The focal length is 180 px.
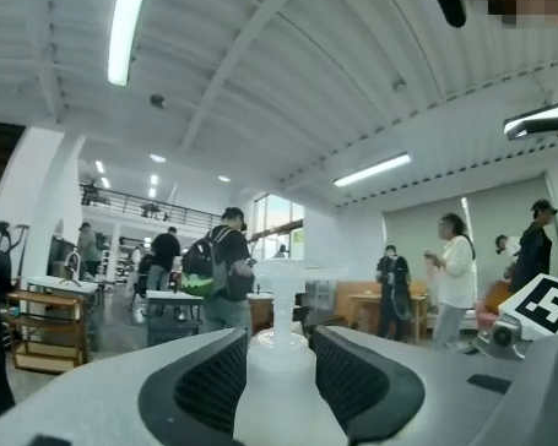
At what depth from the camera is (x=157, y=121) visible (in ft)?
6.69

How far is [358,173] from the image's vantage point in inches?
99.89

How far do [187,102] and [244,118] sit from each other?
0.70 metres

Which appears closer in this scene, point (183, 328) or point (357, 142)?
point (183, 328)

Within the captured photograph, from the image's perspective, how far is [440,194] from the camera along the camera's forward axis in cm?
298.2

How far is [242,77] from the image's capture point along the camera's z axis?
1.58m

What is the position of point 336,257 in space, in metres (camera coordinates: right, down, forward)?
(1.482, 0.888, 4.588)

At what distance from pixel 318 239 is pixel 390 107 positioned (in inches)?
149.54

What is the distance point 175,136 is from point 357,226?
13.588ft

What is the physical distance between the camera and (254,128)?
228.4 centimetres

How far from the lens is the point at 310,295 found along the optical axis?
4.49 metres

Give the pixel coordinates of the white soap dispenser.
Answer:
(287, 438)

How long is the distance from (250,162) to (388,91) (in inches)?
86.69

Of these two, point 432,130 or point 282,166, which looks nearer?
point 432,130

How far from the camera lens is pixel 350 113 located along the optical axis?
1961 mm

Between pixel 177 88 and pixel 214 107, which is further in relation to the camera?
pixel 214 107

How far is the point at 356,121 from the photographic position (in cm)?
207.4

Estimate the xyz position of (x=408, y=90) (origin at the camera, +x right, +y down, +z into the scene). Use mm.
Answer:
(1349, -1419, 1497)
